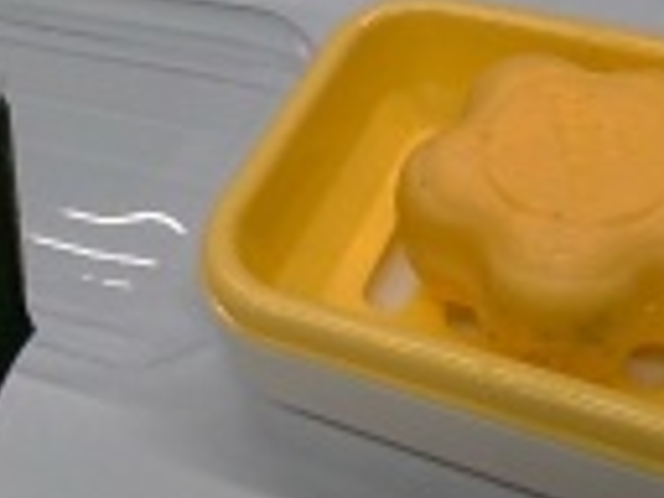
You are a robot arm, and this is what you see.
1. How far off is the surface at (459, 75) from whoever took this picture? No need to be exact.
25 centimeters
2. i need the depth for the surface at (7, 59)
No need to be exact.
31 centimeters
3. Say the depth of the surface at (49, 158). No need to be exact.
28 centimeters
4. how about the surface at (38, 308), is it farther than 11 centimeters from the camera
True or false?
True
